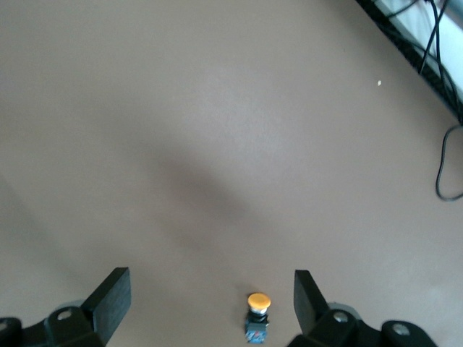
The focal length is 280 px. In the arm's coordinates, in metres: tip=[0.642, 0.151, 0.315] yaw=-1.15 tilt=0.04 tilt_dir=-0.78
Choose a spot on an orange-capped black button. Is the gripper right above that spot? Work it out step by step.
Orange-capped black button: pixel (258, 313)
Where the gripper would land: (219, 190)
Error right in the picture ≈ 0.063 m
Error up in the picture ≈ -0.211 m
Picture right, in the arm's axes = (cos(yaw), sin(yaw)) = (cos(-1.15), sin(-1.15)) = (0.408, -0.913)
Picture up, in the arm's axes = (-sin(yaw), cos(yaw)) = (0.913, 0.408)
Move = error right × picture right + error up × picture up = 0.063 × (0.408, -0.913) + (-0.211) × (0.913, 0.408) = (-0.167, -0.144) m
New position = tip + move = (0.642, 0.151) + (-0.167, -0.144) = (0.475, 0.007) m
Length of the move = √((-0.167)² + (-0.144)²) = 0.221 m
Lined up (within 0.02 m)? 0.221 ≥ 0.02, so no
